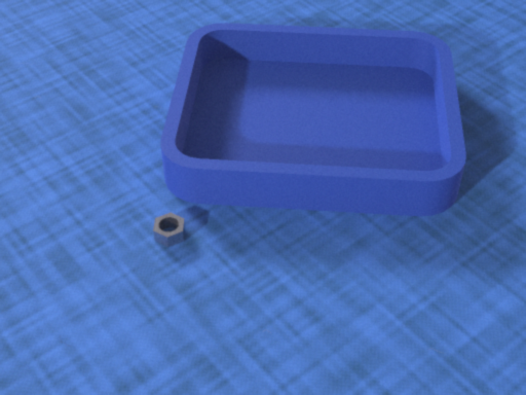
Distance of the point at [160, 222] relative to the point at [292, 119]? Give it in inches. 3.7
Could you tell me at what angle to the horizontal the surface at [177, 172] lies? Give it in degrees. 90
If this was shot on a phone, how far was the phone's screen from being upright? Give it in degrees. 45
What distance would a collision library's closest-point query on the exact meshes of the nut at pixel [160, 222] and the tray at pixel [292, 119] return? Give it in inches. 0.6
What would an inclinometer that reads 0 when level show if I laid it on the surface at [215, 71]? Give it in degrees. 0
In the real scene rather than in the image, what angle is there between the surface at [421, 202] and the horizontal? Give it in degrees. 90
